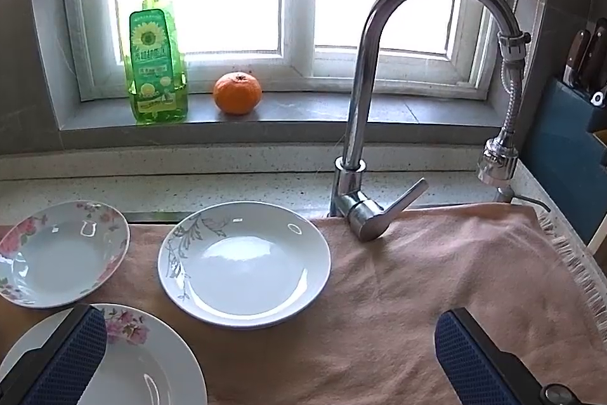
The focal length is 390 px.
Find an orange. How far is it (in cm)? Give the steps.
Location: (236, 94)
Edges: (212, 93), (262, 93)
Apparent size = 262 - 212 = 50 px
Real size ≈ 7.7 cm
Distance from the camera = focal length × real size / apparent size = 390 × 7.7 / 50 = 60.1 cm
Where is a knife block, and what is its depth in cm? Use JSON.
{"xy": [577, 141], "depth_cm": 47.4}
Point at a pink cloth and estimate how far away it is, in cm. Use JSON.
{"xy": [394, 389], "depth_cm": 30.9}
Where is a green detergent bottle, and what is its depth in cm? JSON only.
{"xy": [156, 59], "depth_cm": 51.6}
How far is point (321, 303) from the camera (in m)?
0.388
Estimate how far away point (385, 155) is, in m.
0.622
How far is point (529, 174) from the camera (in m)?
0.560
